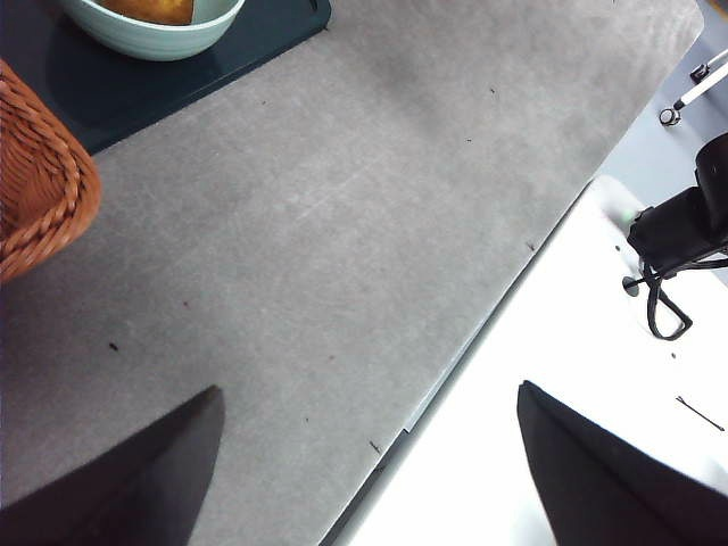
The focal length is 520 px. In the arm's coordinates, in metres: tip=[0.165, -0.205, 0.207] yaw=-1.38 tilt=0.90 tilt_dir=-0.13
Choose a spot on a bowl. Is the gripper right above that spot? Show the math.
Bowl: at (148, 44)
Where the gripper would land: (247, 479)
Gap right in the picture ≈ -0.091 m
Gap up in the picture ≈ 0.230 m
Picture right, in the arm's axes = (cos(yaw), sin(yaw)) = (cos(-1.38), sin(-1.38)) = (0.190, -0.982)
Picture up, in the arm's axes = (-sin(yaw), cos(yaw)) = (0.982, 0.190)
Move = gap right × picture right + gap up × picture up = -0.091 × (0.190, -0.982) + 0.230 × (0.982, 0.190) = (0.209, 0.133) m
Goal = tip + move = (0.165, -0.205) + (0.209, 0.133) = (0.374, -0.072) m
Length of the move = √(0.209² + 0.133²) = 0.248 m
Lined up (within 0.02 m)? 0.248 ≥ 0.02, so no
